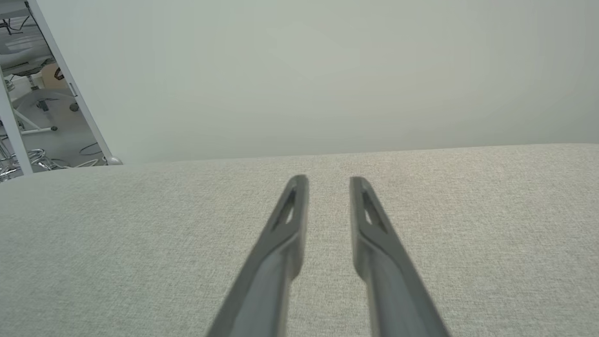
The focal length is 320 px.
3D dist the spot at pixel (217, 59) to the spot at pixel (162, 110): 21.3 centimetres
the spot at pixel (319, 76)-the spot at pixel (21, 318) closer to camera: the spot at pixel (21, 318)
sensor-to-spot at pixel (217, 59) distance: 65.8 centimetres
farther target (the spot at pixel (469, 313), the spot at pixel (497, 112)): the spot at pixel (497, 112)
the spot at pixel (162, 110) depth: 77.0 centimetres
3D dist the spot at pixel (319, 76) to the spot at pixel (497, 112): 34.0 centimetres
